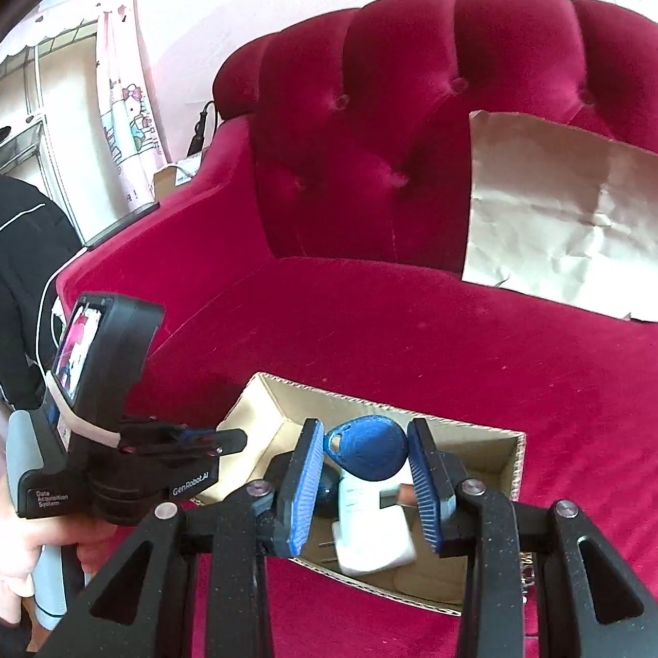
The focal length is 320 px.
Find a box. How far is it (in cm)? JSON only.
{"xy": [264, 416], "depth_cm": 26.8}
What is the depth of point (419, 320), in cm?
37.1
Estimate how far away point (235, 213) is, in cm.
50.9
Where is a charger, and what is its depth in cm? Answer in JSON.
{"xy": [372, 535], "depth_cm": 18.5}
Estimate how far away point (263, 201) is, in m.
0.538
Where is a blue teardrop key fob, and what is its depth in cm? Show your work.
Position in the image: (370, 450)
Edge pixels: (345, 422), (396, 473)
Span in pixels = √((396 - 345)² + (473 - 422)²) = 72 px
Real span ≈ 2.7 cm
Depth = focal length × real span / span in pixels = 320 × 2.7 / 72 = 12.0 cm
